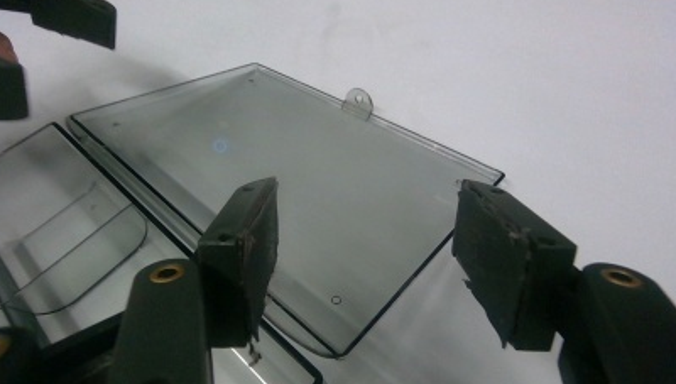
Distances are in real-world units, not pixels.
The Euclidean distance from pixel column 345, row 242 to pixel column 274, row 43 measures 186 mm.
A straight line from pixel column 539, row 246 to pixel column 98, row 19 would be 235 mm long.
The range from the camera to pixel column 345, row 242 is 170 mm.
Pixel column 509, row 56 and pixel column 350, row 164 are 134 mm apart.
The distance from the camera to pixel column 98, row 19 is 196 mm.
